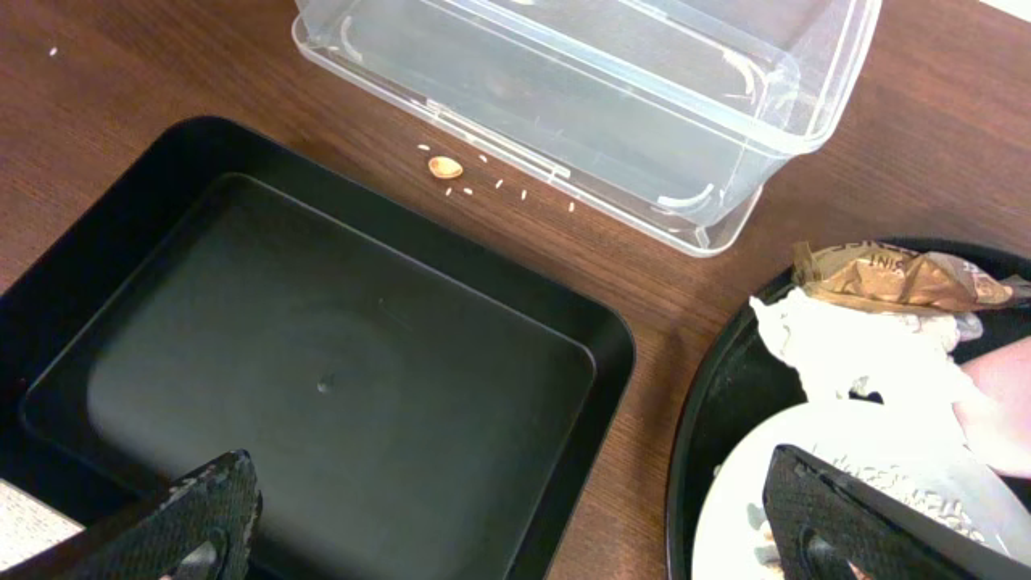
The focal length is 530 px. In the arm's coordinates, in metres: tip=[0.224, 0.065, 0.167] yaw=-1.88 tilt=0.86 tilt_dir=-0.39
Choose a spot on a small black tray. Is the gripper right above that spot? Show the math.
Small black tray: pixel (746, 385)
Where the gripper would land: (481, 497)
Error right in the image ≈ 0.146 m
Error up in the image ≈ 0.059 m
Image right, in the arm's axes = (cos(yaw), sin(yaw)) = (cos(-1.88), sin(-1.88)) = (-0.304, -0.953)
Image up, in the arm's axes = (-sin(yaw), cos(yaw)) = (0.953, -0.304)
Move = error right × image right + error up × image up = 0.146 × (-0.304, -0.953) + 0.059 × (0.953, -0.304) = (0.012, -0.157) m
Target = tip + move = (0.224, 0.065) + (0.012, -0.157) = (0.236, -0.092) m
Distance to move = √(0.012² + (-0.157)²) = 0.157 m
Lined up (within 0.02 m)? 0.157 ≥ 0.02, so no
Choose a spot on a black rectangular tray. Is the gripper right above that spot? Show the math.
Black rectangular tray: pixel (252, 313)
Where the gripper would land: (481, 497)
Error right in the image ≈ -0.127 m
Error up in the image ≈ 0.091 m
Image right, in the arm's axes = (cos(yaw), sin(yaw)) = (cos(-1.88), sin(-1.88)) = (-0.304, -0.953)
Image up, in the arm's axes = (-sin(yaw), cos(yaw)) = (0.953, -0.304)
Move = error right × image right + error up × image up = -0.127 × (-0.304, -0.953) + 0.091 × (0.953, -0.304) = (0.125, 0.093) m
Target = tip + move = (0.224, 0.065) + (0.125, 0.093) = (0.349, 0.158) m
Distance to move = √(0.125² + 0.093²) = 0.156 m
Lined up (within 0.02 m)? 0.156 ≥ 0.02, so no
